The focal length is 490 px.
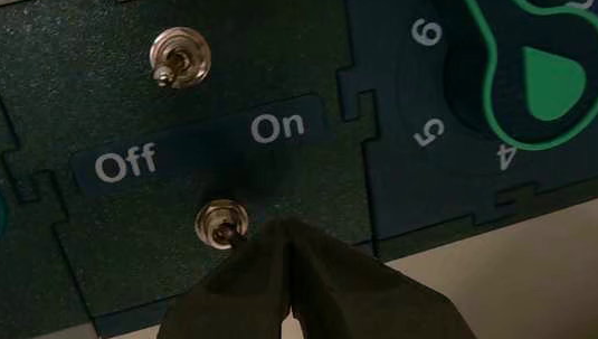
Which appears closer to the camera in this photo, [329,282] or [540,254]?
[329,282]

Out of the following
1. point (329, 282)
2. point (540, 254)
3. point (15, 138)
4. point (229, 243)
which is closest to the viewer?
point (329, 282)

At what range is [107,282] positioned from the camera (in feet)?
0.50

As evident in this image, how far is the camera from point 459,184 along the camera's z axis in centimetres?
17.4

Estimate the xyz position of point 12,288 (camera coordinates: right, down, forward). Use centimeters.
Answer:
(-8.9, 3.7, 14.4)

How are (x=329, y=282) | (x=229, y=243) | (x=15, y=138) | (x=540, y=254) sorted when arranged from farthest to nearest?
(x=540, y=254) → (x=229, y=243) → (x=15, y=138) → (x=329, y=282)

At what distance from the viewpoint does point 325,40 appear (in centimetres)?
14.3

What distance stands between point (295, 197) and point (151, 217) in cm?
4.6

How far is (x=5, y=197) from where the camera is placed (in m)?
0.13

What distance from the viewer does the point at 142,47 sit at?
12.9cm

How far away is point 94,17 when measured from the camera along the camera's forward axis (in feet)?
0.40

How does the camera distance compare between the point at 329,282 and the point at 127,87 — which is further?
the point at 127,87

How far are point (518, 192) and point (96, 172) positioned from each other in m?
0.14

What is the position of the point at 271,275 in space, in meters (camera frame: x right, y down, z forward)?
(-0.006, 0.022, 0.100)

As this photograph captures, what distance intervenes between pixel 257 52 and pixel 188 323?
0.278 ft

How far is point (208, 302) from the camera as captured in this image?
85 mm

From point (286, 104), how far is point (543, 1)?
86 mm

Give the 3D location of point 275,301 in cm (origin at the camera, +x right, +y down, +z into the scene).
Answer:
(-0.4, 2.4, 8.9)

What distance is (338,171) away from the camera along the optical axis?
6.28 inches

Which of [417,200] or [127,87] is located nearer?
[127,87]

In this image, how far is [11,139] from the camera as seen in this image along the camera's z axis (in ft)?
0.42

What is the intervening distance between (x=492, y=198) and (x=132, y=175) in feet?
0.41

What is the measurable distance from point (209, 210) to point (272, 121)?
0.112 ft
